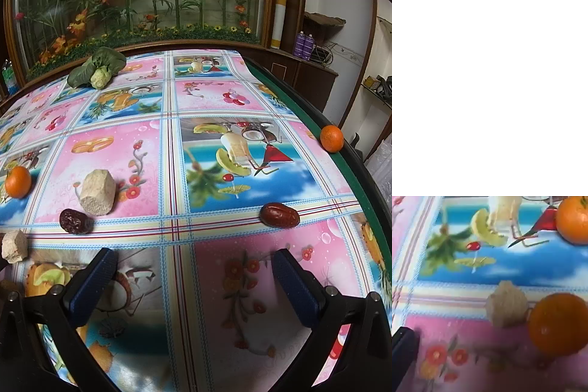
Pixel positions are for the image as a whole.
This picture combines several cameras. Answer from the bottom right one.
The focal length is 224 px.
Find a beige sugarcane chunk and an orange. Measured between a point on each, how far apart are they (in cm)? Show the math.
Beige sugarcane chunk: at (507, 309), depth: about 11.3 cm
Orange: at (561, 323), depth: about 9.6 cm
Offset in the image plane: about 2.5 cm
Depth offset = 11.3 - 9.6 = 1.7 cm
Distance = sqrt(offset in the image plane^2 + depth offset^2) = sqrt(2.5^2 + 1.7^2) = 3.0 cm
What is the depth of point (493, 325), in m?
0.118
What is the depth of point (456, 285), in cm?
13.3
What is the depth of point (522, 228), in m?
0.161
